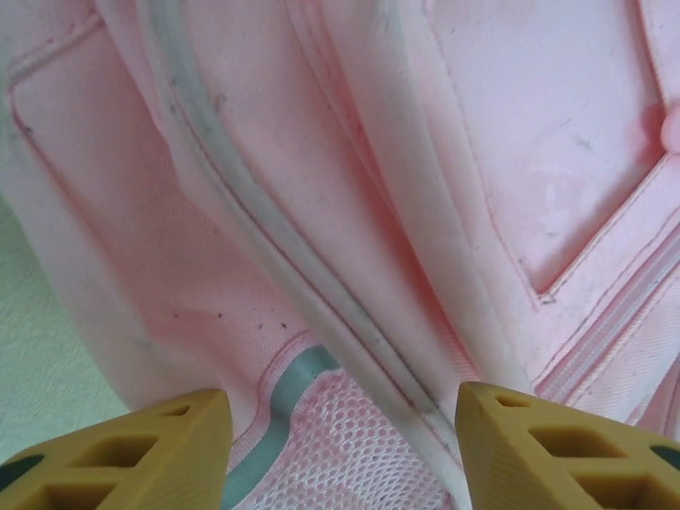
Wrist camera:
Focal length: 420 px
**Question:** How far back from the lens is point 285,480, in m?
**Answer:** Looks like 0.105 meters.

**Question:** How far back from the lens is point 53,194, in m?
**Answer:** Looks like 0.083 meters.

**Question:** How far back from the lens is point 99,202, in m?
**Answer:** Looks like 0.088 meters.

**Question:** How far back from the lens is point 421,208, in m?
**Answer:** Looks like 0.103 meters.

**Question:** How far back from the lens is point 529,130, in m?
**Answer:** Looks like 0.134 meters.

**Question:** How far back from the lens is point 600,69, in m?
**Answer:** Looks like 0.143 meters.

